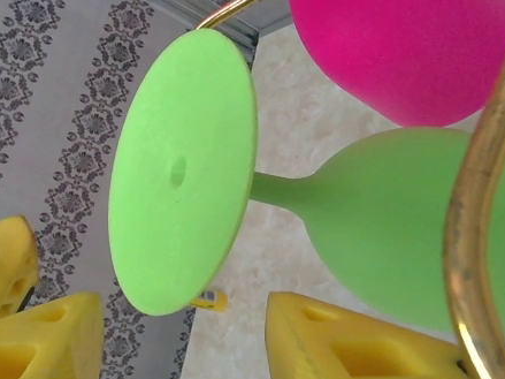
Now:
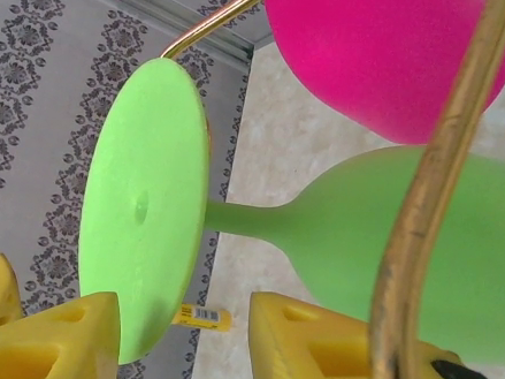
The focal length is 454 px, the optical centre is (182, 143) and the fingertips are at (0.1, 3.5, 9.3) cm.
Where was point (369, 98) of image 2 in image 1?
[386, 81]
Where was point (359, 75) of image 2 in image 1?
[379, 58]
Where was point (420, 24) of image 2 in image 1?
[442, 11]
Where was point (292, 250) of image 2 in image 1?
[313, 222]
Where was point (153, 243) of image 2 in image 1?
[193, 204]
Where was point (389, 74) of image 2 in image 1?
[407, 57]
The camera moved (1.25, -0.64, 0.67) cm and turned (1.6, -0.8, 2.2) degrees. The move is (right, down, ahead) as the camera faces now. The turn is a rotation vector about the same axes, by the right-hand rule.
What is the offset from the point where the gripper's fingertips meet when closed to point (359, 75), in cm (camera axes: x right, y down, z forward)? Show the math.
Same point in image 1: (379, 58)
Lens distortion: small
With the camera's turn undone = (379, 58) rotated by (-1.6, 0.8, -2.2) degrees = (382, 63)
Disparity in x = 382 − 359 = 23 px
Pixels from centre = 382 − 182 = 200 px
Depth = (focal length × move right − pixels from centre × move ahead) ÷ disparity = (454 × 1.25 − 200 × 0.67) ÷ 23 = (567.5 − 134) ÷ 23 = 433.5 ÷ 23 = 18.8 cm
Right of the camera = (x − centre x) × depth ÷ focal length = (359 − 182) × 18.8 ÷ 454 = 7.3 cm
Down from the camera = (y − centre y) × depth ÷ focal length = (75 − 143) × 18.8 ÷ 454 = -2.8 cm
Offset = (right, down, depth) − fingertips = (7.3, -2.8, 18.8) − (0.1, 3.5, 9.3) = (7.2, -6.3, 9.5) cm
Between the fingers? no
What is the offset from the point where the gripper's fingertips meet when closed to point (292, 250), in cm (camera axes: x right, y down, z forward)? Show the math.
Same point in image 1: (313, 222)
Lens distortion: small
With the camera's turn undone = (313, 222) rotated by (-1.6, 0.8, -2.2) degrees = (324, 230)
Disparity in x = 324 − 292 = 32 px
Pixels from centre = 324 − 182 = 142 px
Depth = (focal length × move right − pixels from centre × move ahead) ÷ disparity = (454 × 1.25 − 142 × 0.67) ÷ 32 = (567.5 − 95.14) ÷ 32 = 472.36 ÷ 32 = 14.8 cm
Right of the camera = (x − centre x) × depth ÷ focal length = (292 − 182) × 14.8 ÷ 454 = 3.6 cm
Down from the camera = (y − centre y) × depth ÷ focal length = (250 − 143) × 14.8 ÷ 454 = 3.5 cm
Offset = (right, down, depth) − fingertips = (3.6, 3.5, 14.8) − (0.1, 3.5, 9.3) = (3.5, 0.0, 5.5) cm
Between the fingers? no
